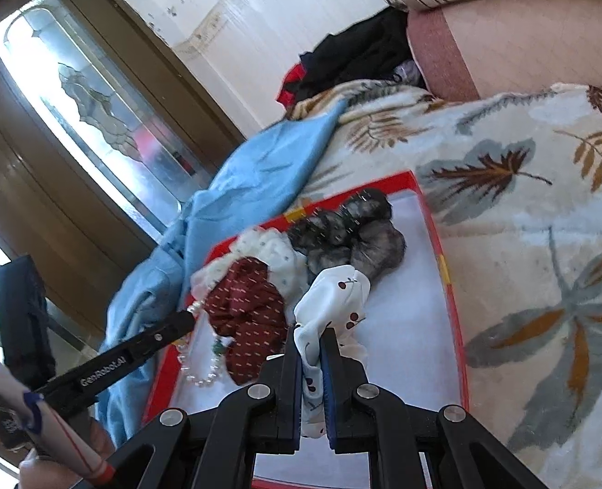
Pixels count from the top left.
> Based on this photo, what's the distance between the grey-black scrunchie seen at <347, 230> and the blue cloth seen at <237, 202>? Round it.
About 0.33 meters
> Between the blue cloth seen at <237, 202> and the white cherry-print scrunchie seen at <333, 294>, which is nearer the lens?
The white cherry-print scrunchie
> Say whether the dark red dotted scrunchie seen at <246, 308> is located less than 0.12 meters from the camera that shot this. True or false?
False
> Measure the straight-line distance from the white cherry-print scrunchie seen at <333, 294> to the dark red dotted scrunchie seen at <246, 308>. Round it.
About 0.10 meters
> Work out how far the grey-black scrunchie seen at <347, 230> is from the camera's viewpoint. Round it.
About 0.21 meters
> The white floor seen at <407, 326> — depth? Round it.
About 0.17 meters
